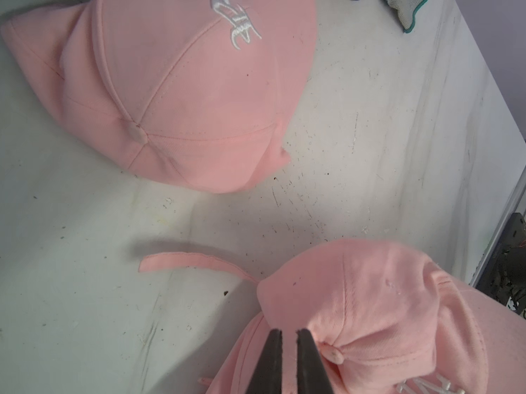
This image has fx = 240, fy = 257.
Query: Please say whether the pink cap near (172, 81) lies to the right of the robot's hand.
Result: no
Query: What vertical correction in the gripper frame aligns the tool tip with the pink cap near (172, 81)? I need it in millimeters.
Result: 88 mm up
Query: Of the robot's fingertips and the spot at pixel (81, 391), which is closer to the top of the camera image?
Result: the robot's fingertips
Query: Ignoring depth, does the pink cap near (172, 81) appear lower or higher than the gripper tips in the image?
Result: higher
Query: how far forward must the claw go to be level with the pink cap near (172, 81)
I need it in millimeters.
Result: around 116 mm
